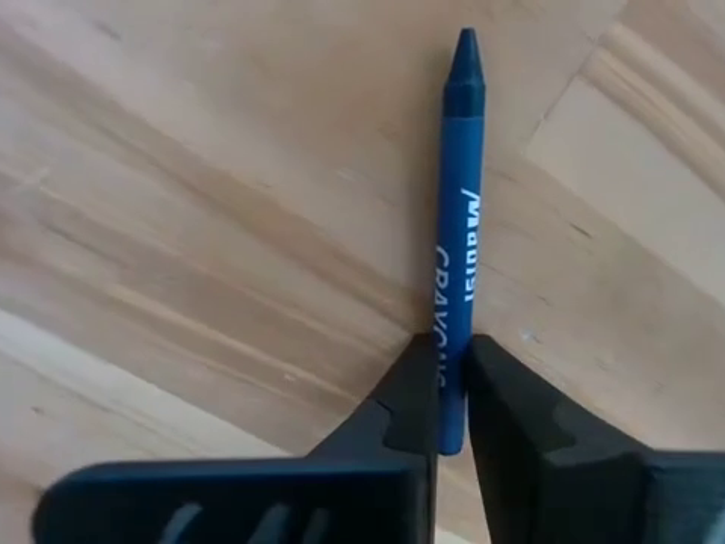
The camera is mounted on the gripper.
What size is the blue crayon along its longest edge? Report lengths in centimeters. Return JSON.
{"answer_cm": 8.5}
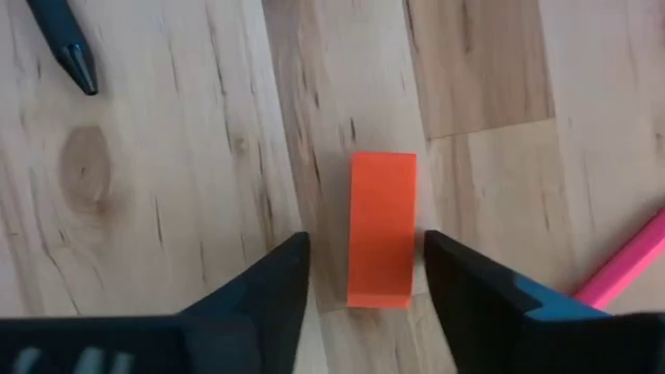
What size is the orange-red eraser along its longest edge? Report lengths in centimeters. Return JSON.
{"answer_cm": 4.3}
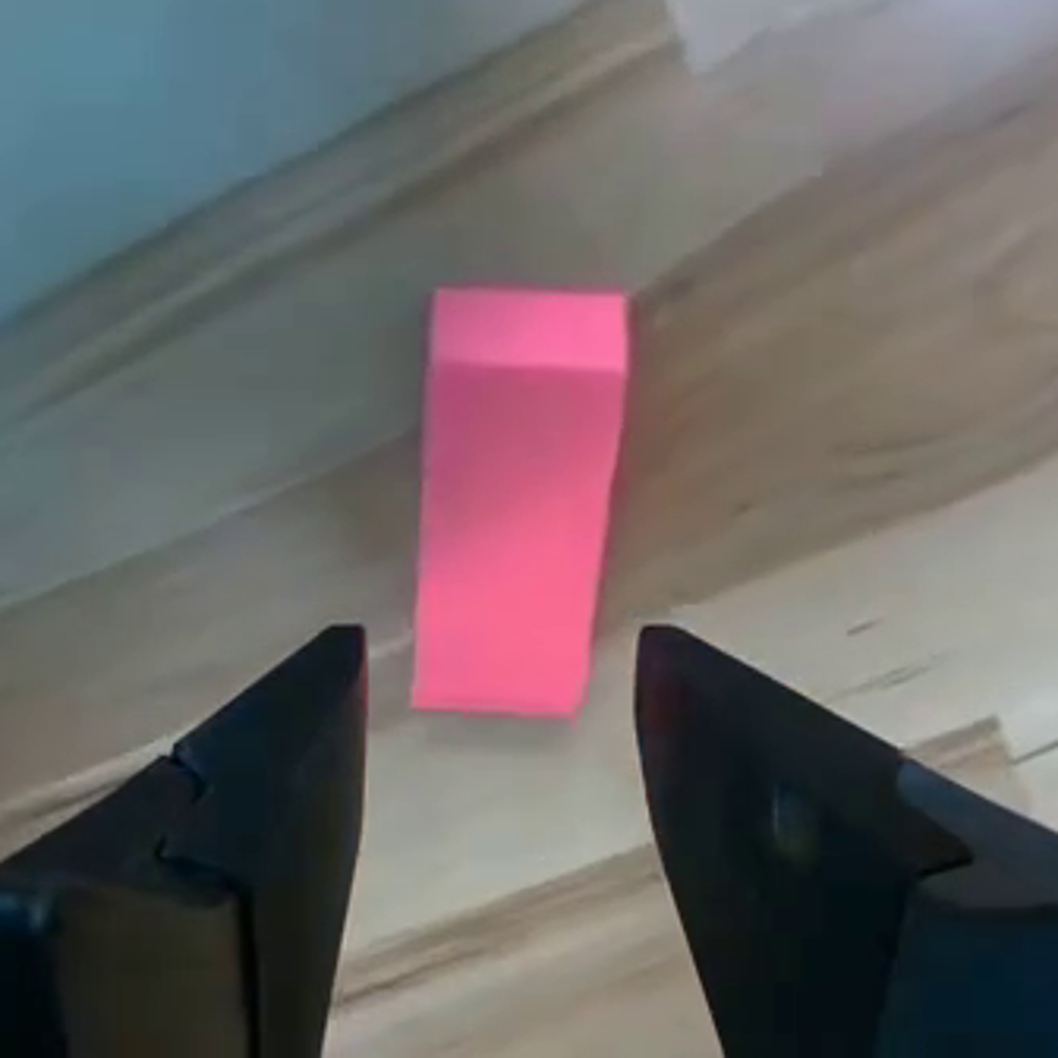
What size is the pink-red eraser along its longest edge? Report lengths in centimeters. Return JSON.
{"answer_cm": 5.2}
